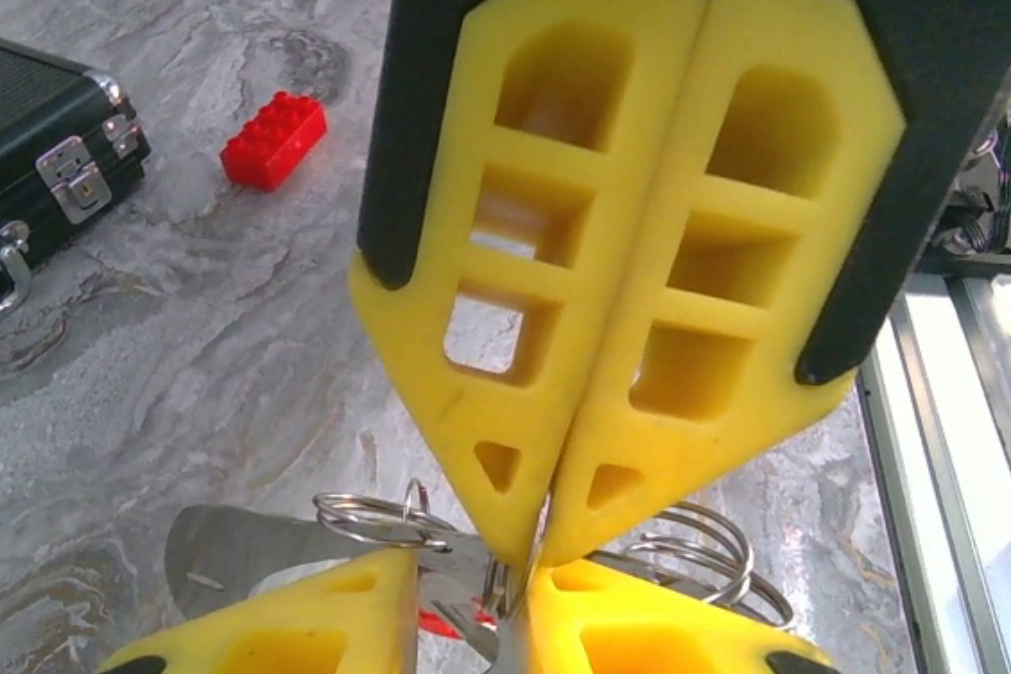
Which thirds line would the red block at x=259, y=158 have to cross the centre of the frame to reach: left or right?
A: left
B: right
B: right
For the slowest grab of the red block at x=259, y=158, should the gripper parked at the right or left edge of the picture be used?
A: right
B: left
A: right
